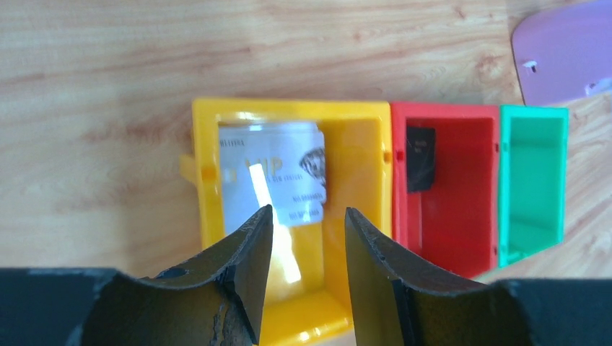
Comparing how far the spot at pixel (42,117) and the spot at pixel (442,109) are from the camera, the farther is the spot at pixel (442,109).
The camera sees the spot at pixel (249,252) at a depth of 9.0 centimeters.
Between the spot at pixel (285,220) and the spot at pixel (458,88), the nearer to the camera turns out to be the spot at pixel (285,220).
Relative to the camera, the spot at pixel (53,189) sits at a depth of 18.0 centimeters.
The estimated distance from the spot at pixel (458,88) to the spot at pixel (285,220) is 25.6 centimeters.
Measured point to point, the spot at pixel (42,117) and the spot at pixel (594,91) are 52.1 centimeters apart.
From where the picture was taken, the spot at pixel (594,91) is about 36.0 centimeters away.
